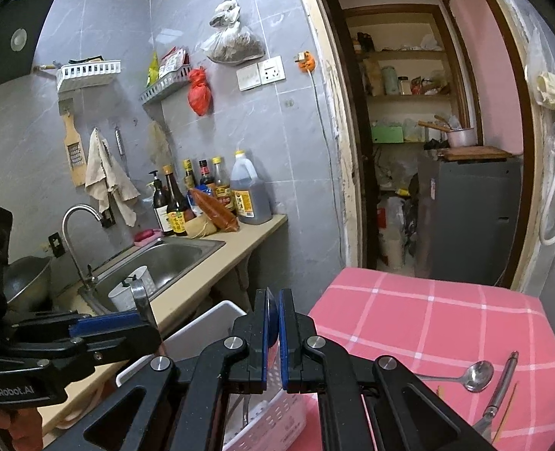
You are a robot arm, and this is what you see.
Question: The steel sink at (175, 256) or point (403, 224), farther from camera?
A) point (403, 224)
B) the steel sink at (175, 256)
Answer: A) point (403, 224)

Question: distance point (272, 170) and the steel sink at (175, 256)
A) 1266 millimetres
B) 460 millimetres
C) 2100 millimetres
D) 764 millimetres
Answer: B) 460 millimetres

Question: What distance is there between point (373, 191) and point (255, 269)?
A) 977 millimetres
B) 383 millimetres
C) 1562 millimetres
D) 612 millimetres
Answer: A) 977 millimetres

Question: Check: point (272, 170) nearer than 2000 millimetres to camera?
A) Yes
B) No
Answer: A) Yes

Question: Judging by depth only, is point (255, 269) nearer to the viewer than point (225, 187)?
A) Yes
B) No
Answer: B) No

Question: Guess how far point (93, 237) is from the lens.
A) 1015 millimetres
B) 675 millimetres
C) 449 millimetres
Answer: B) 675 millimetres

